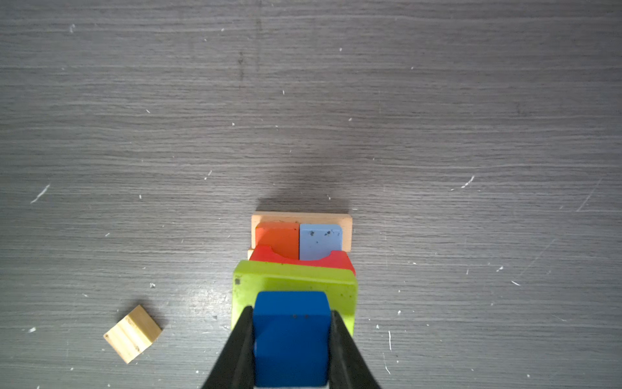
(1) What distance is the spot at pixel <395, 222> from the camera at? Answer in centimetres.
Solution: ~17.1 cm.
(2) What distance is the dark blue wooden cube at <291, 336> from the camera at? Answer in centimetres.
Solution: ~8.0 cm.
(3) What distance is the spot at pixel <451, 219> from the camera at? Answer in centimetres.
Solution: ~16.9 cm.
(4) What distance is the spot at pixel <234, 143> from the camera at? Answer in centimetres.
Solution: ~16.8 cm.
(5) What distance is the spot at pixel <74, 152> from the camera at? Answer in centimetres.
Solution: ~17.4 cm.
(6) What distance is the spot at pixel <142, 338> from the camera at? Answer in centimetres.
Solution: ~17.9 cm.
